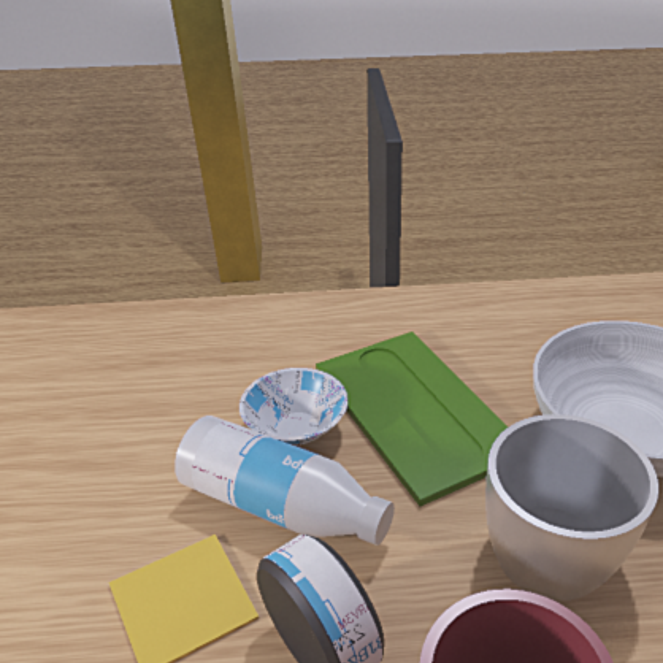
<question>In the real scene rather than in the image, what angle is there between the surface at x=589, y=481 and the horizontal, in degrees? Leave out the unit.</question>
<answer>81</answer>
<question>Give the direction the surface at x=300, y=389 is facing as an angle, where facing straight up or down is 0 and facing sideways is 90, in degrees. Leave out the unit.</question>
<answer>51</answer>
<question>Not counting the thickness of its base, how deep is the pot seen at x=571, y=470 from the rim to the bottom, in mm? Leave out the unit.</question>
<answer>78</answer>
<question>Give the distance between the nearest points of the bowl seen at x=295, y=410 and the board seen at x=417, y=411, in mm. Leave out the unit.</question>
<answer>15</answer>
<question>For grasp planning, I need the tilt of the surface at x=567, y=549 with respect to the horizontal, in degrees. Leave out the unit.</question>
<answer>89</answer>
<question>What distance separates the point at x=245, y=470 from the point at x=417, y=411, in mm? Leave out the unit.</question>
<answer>168</answer>
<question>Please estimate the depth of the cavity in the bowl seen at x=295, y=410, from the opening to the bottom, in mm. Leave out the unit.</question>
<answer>28</answer>
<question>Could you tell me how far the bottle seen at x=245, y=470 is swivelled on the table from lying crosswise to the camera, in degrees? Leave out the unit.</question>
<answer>30</answer>
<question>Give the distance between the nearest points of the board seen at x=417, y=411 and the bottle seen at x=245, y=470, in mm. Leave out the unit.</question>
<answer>34</answer>
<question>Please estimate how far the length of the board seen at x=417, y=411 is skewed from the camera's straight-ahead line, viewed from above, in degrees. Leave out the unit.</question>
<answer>24</answer>
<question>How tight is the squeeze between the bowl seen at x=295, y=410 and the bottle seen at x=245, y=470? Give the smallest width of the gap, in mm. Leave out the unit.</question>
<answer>4</answer>
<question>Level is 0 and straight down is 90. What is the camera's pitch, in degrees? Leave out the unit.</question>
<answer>36</answer>
